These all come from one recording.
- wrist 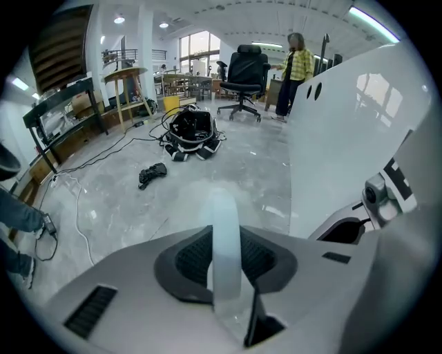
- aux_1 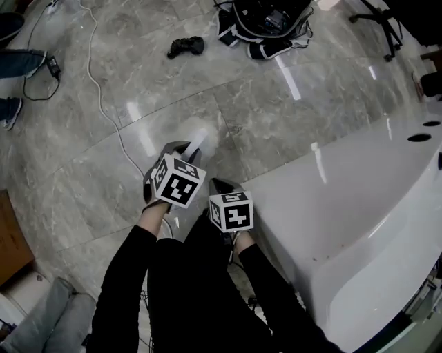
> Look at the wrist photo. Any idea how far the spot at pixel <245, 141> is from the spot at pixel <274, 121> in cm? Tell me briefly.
About 106.0 cm.
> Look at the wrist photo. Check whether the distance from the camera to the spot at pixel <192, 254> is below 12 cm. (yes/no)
yes
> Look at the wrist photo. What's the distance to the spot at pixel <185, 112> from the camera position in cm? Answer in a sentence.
The camera is 53.2 cm from the spot at pixel <185, 112>.
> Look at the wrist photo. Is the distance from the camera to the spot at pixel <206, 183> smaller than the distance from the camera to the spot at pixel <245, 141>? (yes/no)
yes
